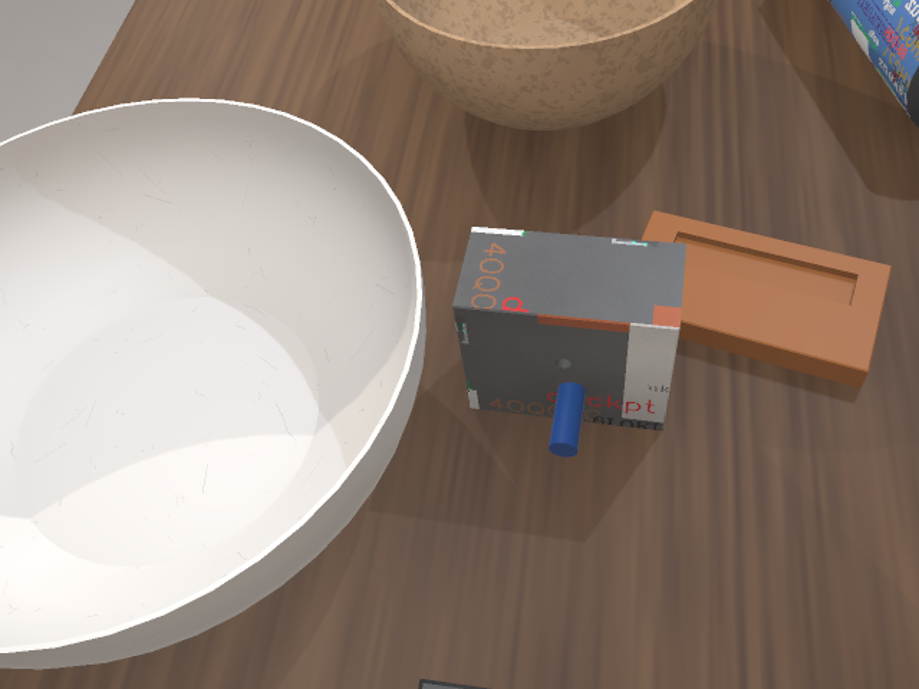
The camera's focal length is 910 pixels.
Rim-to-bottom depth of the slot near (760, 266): 0.3 centimetres
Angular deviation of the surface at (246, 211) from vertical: 43°
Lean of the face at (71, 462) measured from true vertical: 90°
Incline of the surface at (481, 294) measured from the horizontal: 0°
